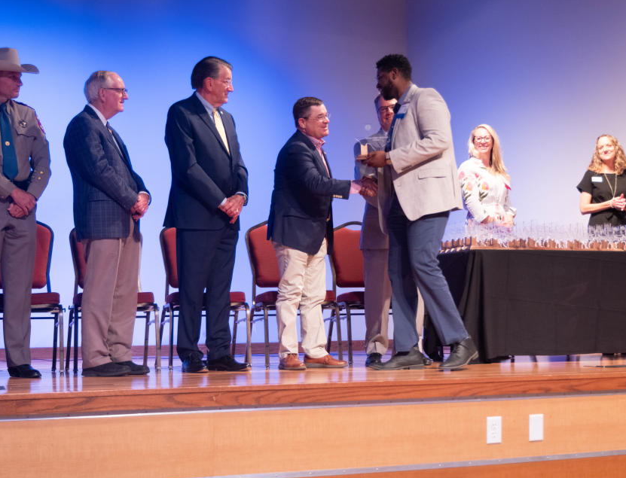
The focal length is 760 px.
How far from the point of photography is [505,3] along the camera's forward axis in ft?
23.7

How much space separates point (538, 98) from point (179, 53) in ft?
11.1

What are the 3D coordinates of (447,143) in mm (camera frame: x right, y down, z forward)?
(631, -448, 3560)

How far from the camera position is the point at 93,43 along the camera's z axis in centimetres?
697

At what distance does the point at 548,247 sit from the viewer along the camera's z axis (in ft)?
14.2

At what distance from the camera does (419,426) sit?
2.82 metres

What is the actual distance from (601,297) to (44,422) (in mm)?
3231

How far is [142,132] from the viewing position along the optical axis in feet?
23.2

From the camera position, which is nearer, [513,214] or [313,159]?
[313,159]

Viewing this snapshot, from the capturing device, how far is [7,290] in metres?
3.63

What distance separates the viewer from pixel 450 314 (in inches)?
139

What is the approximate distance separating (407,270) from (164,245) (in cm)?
216

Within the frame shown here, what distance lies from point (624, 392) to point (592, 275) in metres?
1.34

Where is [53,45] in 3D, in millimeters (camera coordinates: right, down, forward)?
(-2358, -1762, 6845)

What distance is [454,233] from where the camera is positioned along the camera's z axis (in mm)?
4339

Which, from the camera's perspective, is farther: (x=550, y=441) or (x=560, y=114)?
(x=560, y=114)

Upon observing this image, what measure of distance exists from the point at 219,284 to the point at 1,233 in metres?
1.07

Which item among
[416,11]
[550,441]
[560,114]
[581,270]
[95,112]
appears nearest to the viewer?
[550,441]

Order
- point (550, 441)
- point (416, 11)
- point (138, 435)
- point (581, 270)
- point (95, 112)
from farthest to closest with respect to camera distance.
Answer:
1. point (416, 11)
2. point (581, 270)
3. point (95, 112)
4. point (550, 441)
5. point (138, 435)

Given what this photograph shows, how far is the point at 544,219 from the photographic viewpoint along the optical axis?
22.0 ft

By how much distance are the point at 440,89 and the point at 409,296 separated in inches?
192

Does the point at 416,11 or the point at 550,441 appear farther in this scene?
the point at 416,11

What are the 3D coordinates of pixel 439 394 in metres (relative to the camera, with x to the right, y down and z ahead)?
(0.47, 0.59, 2.86)
